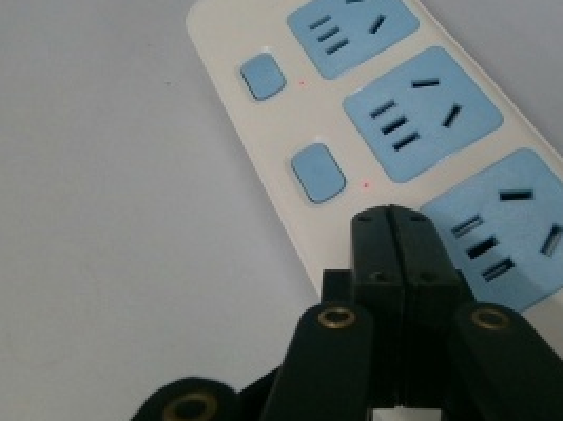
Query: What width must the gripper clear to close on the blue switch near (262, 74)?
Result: 1.1 cm
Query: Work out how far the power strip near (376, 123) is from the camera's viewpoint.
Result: 12.9 cm
